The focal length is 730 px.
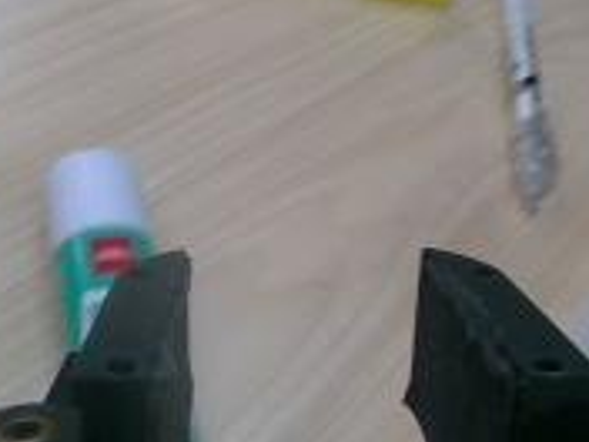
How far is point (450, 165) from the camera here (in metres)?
0.260

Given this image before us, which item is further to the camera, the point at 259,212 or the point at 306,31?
the point at 306,31

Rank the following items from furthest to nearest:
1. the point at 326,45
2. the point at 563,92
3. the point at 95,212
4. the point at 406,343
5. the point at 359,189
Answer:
the point at 563,92, the point at 326,45, the point at 359,189, the point at 406,343, the point at 95,212

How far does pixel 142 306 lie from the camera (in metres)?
0.084

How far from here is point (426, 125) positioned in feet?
0.885

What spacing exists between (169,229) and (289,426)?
0.067 metres

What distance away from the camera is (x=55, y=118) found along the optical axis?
225 millimetres

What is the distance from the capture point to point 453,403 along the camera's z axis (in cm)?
8.8

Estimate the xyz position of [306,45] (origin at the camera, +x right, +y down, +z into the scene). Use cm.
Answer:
(0.4, -6.6, 28.2)

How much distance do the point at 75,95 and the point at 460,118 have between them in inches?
5.48

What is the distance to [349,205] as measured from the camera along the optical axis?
0.235m

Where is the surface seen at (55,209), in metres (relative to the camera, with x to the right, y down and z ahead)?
(-0.060, -0.003, 0.179)

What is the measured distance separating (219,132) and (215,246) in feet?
0.155

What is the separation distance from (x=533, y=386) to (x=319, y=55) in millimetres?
222

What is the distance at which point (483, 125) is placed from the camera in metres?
0.278

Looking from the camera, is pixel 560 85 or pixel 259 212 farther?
pixel 560 85

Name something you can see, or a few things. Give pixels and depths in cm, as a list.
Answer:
- glue stick (102, 256): 16.7 cm

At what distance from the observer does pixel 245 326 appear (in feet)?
0.644
